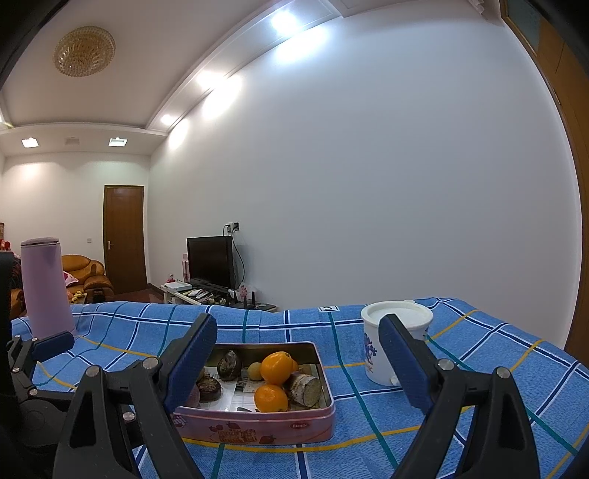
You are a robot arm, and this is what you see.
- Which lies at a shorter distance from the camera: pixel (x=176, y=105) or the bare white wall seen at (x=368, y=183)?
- the bare white wall seen at (x=368, y=183)
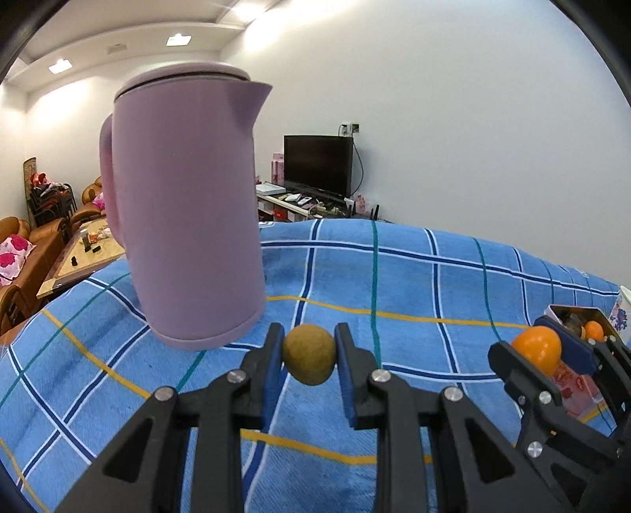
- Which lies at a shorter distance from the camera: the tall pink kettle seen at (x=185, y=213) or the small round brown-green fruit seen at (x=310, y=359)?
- the small round brown-green fruit
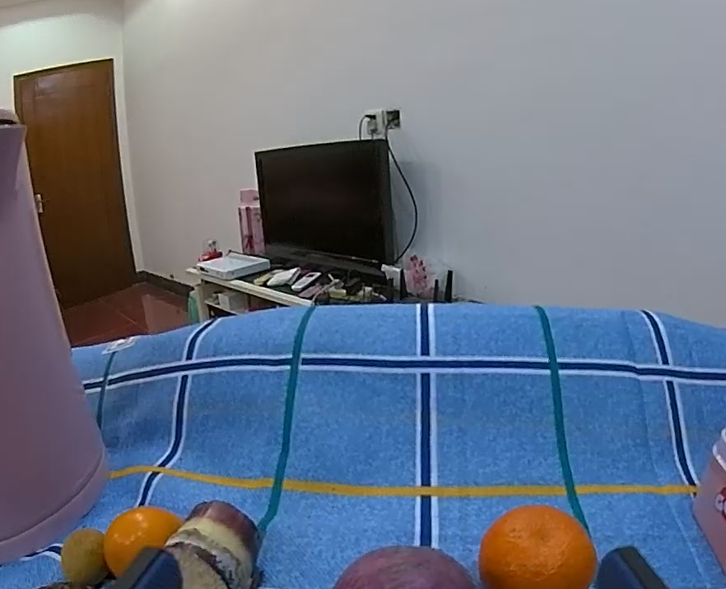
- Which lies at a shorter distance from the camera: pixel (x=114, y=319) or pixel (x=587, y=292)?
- pixel (x=587, y=292)
